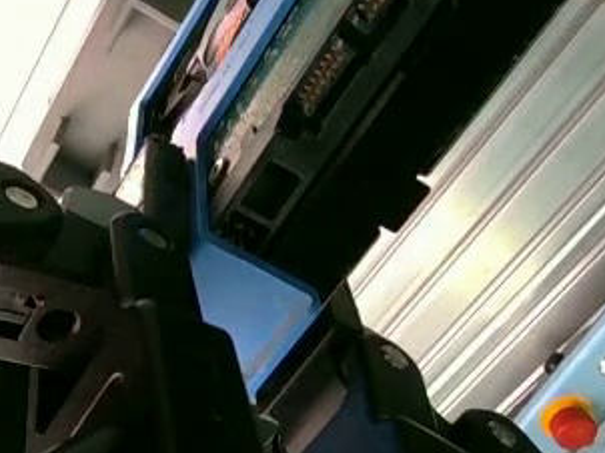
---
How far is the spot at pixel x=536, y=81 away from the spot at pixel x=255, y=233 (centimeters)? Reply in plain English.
That's roughly 40.4 cm.
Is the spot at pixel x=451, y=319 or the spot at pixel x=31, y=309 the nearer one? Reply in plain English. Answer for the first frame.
The spot at pixel x=31, y=309 is the nearer one.
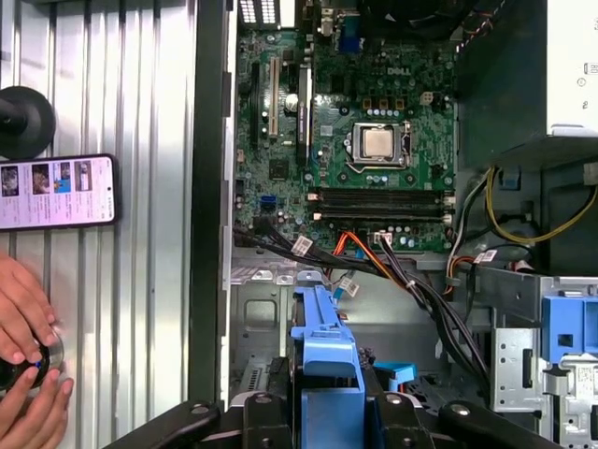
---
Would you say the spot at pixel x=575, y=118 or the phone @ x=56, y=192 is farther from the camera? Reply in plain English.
That's the phone @ x=56, y=192.
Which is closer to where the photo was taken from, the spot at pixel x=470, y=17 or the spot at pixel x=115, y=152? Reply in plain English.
I'd say the spot at pixel x=470, y=17.
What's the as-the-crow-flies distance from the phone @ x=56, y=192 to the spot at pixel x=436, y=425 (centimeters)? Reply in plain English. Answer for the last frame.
About 44.3 cm.
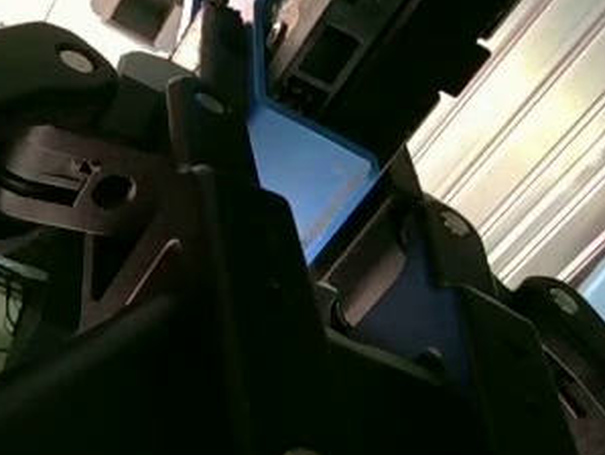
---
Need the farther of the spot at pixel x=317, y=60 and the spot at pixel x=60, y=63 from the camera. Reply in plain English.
My answer is the spot at pixel x=317, y=60.
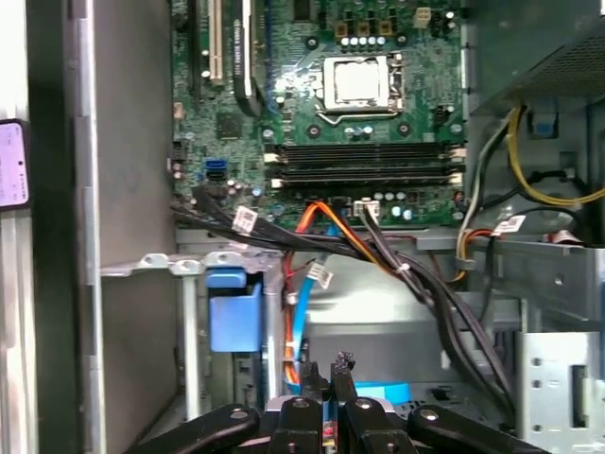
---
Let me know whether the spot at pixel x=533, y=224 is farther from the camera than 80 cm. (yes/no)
no
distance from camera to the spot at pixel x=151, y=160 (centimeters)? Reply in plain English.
Approximately 28.3 cm.
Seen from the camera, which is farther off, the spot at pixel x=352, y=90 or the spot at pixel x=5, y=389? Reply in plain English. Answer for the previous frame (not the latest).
Looks like the spot at pixel x=352, y=90.
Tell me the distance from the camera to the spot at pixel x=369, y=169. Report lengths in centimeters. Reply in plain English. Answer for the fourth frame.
Roughly 30.6 cm.
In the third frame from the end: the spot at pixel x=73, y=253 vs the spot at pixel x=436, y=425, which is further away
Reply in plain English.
The farther one is the spot at pixel x=73, y=253.
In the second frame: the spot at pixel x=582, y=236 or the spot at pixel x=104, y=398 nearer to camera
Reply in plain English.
The spot at pixel x=582, y=236 is closer.
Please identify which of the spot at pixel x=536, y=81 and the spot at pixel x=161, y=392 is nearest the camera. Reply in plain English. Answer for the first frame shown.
The spot at pixel x=161, y=392.
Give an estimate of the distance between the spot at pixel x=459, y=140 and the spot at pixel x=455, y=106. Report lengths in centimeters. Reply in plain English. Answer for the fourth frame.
It comes to 2.9 cm.
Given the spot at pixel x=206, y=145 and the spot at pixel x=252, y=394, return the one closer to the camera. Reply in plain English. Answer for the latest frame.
Looks like the spot at pixel x=252, y=394.
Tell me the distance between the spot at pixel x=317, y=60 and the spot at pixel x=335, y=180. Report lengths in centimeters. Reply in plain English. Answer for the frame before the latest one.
Roughly 2.1 cm in a straight line.
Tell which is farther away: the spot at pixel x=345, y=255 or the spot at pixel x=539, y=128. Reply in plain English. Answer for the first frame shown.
That would be the spot at pixel x=539, y=128.
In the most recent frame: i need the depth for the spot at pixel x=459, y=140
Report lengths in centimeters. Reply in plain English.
Depth: 30.9 cm.
